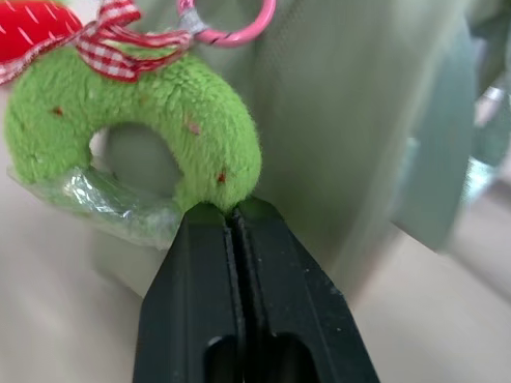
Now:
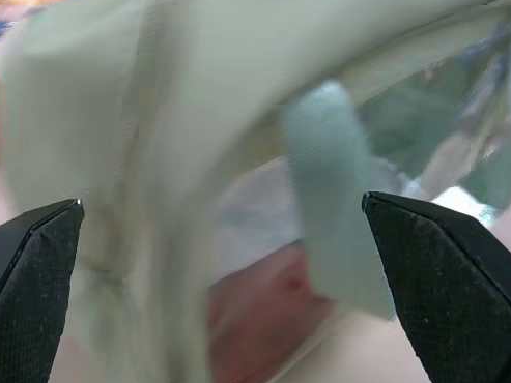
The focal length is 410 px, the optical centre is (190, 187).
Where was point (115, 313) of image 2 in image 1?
hidden
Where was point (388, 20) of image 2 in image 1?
out of view
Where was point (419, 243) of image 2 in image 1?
on the gripper
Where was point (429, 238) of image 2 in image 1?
on the gripper
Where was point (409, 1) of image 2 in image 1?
out of view
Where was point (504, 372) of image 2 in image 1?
on the gripper
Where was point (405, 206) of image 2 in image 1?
on the gripper
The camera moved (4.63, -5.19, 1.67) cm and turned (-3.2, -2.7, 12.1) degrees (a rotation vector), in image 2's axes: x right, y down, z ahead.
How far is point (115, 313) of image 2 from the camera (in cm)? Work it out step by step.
Same point in image 1: hidden, so can't triangulate
Depth: about 13.8 cm
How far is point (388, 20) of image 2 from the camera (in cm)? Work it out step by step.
Same point in image 1: out of view, so can't triangulate
Depth: about 10.5 cm
